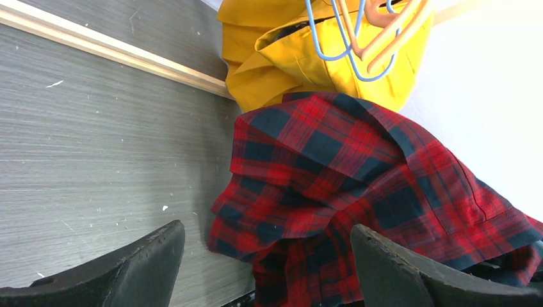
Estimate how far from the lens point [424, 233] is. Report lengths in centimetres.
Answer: approximately 36.1 centimeters
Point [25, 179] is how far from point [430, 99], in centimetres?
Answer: approximately 81.4 centimeters
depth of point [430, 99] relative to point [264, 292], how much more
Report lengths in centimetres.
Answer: approximately 12.9 centimeters
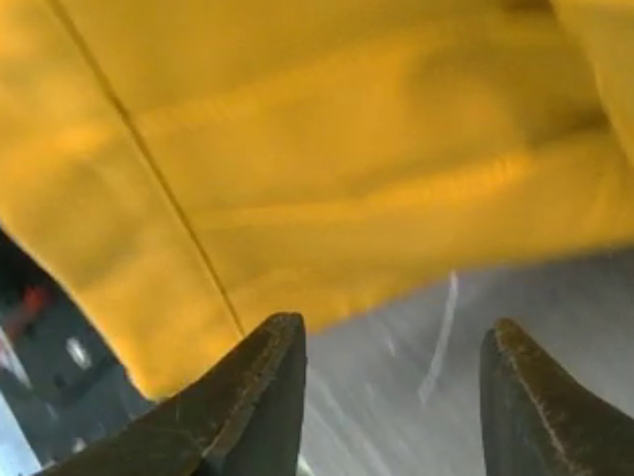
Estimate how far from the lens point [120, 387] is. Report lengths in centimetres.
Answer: approximately 48.5 centimeters
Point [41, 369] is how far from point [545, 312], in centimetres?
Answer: approximately 28.3 centimeters
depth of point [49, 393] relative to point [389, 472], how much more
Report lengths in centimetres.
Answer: approximately 9.5 centimeters
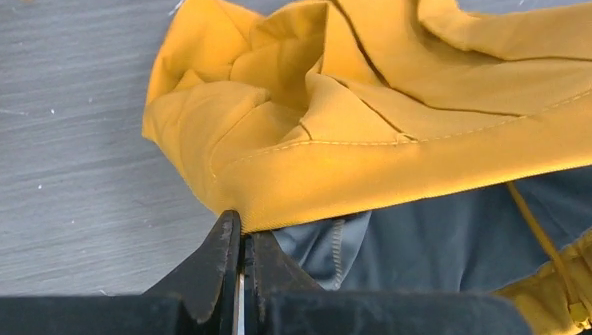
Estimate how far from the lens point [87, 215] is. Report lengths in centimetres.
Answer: approximately 39.7 centimeters
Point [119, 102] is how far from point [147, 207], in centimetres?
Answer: approximately 10.6 centimeters
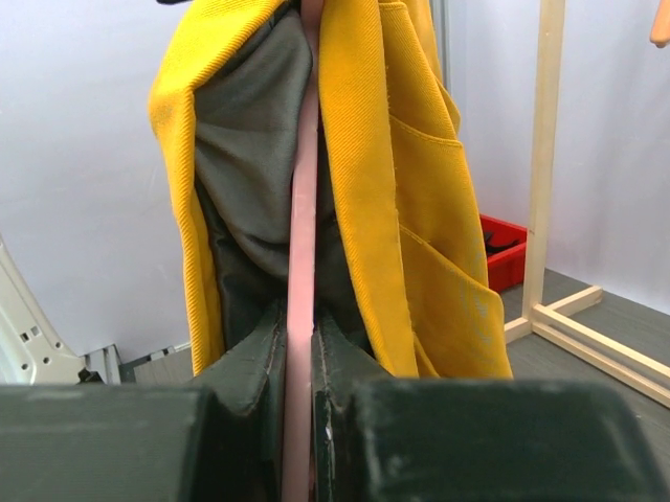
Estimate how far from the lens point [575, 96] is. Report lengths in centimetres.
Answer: approximately 71.0 centimeters
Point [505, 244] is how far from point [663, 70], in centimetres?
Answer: approximately 33.6 centimeters
